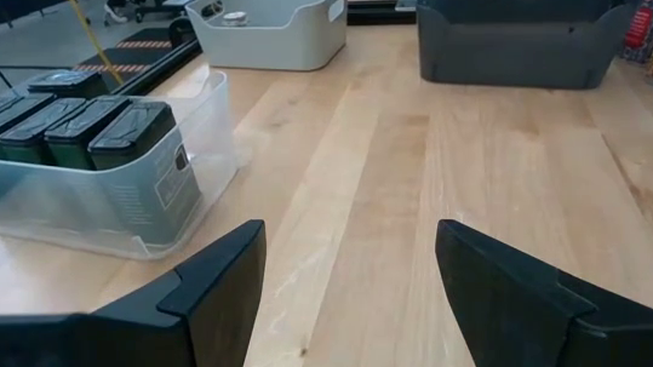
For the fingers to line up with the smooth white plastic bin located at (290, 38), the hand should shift 39mm to the left.
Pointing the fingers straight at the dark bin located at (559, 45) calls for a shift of 218mm to the right and 45mm up.
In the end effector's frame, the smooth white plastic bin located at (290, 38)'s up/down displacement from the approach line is 49mm up.
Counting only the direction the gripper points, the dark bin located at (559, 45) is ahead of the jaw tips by 287mm.
